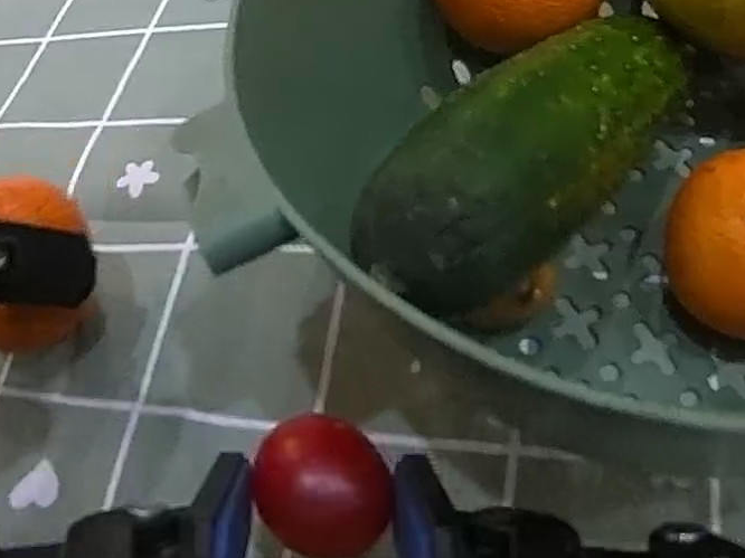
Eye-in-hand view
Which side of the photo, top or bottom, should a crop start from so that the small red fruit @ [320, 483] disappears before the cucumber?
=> bottom
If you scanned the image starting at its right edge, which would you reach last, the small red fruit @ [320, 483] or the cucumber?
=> the small red fruit
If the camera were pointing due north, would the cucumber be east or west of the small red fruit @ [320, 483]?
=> east
